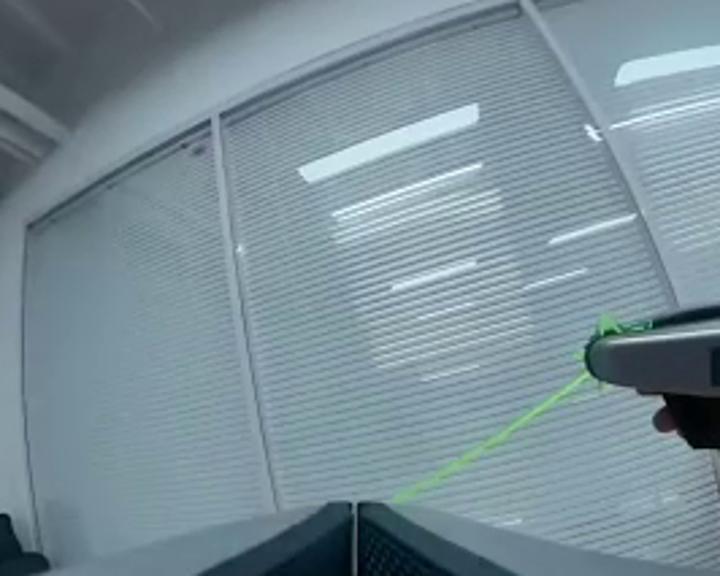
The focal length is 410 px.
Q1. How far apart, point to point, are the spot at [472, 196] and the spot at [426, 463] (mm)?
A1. 699 mm

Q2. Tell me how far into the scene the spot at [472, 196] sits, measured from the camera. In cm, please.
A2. 106.3 cm

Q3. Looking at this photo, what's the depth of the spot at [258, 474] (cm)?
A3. 102.4 cm

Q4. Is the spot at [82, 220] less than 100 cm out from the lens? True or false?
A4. false

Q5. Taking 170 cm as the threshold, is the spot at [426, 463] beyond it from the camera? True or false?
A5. false

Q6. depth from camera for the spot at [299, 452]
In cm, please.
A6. 101.5 cm

